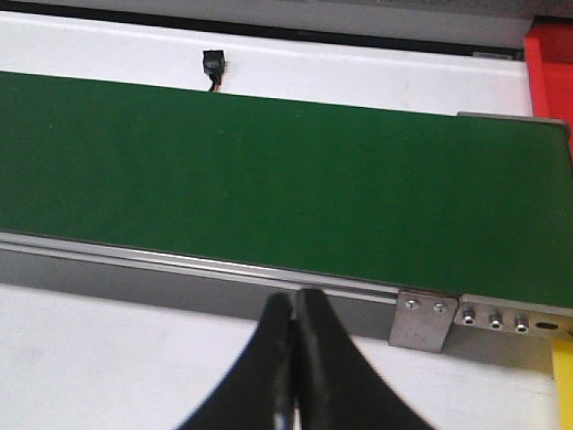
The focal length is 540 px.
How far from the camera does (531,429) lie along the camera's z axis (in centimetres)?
32.7

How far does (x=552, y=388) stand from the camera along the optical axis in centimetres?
33.8

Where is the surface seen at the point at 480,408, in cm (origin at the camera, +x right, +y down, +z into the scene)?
(11.7, 11.6, 33.5)

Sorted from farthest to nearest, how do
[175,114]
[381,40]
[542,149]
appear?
[381,40] > [175,114] > [542,149]

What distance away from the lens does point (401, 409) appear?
7.2cm

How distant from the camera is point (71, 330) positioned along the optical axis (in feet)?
1.247

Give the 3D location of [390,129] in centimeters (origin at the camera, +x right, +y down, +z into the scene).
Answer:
(7.5, -6.1, 38.5)

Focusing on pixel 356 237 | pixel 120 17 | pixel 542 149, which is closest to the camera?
pixel 356 237

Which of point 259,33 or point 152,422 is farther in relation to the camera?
point 259,33

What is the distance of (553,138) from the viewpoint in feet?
1.225

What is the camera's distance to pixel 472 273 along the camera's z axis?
0.313 m

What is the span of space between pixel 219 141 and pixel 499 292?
0.680 ft

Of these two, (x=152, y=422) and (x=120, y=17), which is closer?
(x=152, y=422)

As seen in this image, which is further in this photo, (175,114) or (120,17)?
(120,17)

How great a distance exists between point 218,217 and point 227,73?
9.51 inches

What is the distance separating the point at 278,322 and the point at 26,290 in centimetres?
35.6

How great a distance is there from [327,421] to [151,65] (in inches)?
20.84

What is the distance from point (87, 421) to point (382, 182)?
0.237 metres

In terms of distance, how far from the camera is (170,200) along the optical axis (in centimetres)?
35.4

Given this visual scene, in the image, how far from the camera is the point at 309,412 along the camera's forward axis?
8.5cm

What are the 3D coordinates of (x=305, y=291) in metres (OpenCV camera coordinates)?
(0.004, 0.015, 0.111)

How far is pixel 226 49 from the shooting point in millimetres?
562

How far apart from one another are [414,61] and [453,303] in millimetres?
309
